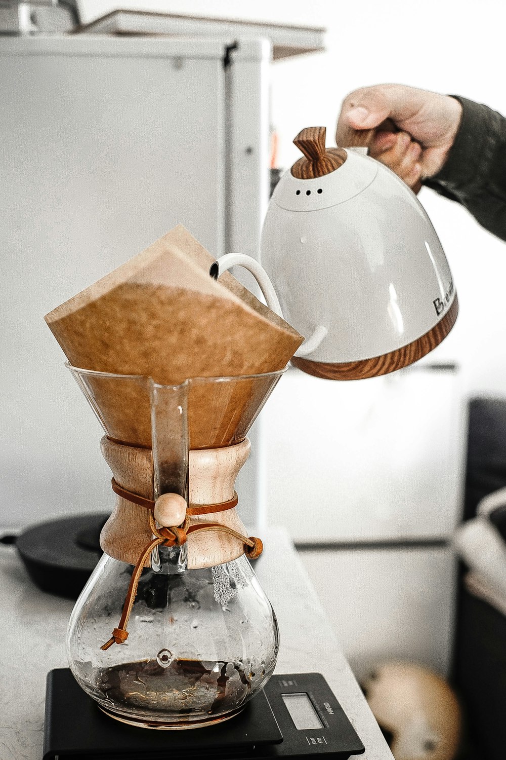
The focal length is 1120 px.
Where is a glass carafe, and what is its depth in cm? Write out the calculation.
Location: (189, 580)
Opposite edges: (171, 726), (180, 385)
Span in pixels = √((180 - 171)² + (726 - 385)²) = 341 px
Real span ≈ 22.2 cm
Distance from the camera = focal length · real span / span in pixels = 1120 · 22.2 / 341 = 72.9 cm
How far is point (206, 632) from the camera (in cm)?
73.5
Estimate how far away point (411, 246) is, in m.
0.818
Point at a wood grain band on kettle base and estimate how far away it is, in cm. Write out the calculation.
Location: (384, 358)
Opposite edges: (306, 374), (454, 324)
Span in pixels = √((454 - 306)² + (374 - 324)²) = 156 px
Real span ≈ 11.4 cm
Distance from the camera = focal length · real span / span in pixels = 1120 · 11.4 / 156 = 81.8 cm
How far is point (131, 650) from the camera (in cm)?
74.0
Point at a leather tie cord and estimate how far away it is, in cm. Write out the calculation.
Location: (171, 540)
Opposite edges: (100, 647), (235, 493)
Span in pixels = √((235 - 100)² + (647 - 493)²) = 205 px
Real span ≈ 12.8 cm
Distance from the camera = focal length · real span / span in pixels = 1120 · 12.8 / 205 = 69.9 cm
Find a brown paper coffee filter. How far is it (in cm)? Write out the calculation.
Location: (174, 341)
Opposite edges: (54, 309), (279, 369)
Span in pixels = √((279 - 54)² + (369 - 309)²) = 233 px
Real span ≈ 14.2 cm
Distance from the camera = focal length · real span / span in pixels = 1120 · 14.2 / 233 = 68.3 cm
